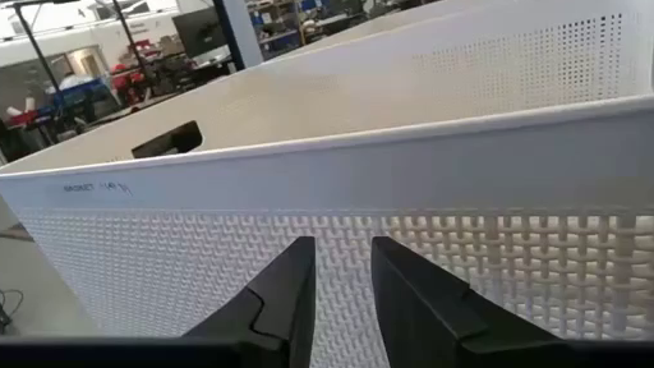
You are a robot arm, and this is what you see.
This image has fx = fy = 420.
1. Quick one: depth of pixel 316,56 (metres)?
0.429 metres
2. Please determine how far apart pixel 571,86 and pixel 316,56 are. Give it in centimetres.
23.3 centimetres
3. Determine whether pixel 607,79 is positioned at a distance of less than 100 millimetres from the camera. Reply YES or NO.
NO
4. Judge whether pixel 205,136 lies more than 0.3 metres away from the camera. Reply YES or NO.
YES
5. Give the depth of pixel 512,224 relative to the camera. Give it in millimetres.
110 millimetres
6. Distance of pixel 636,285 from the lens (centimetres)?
10.5 centimetres
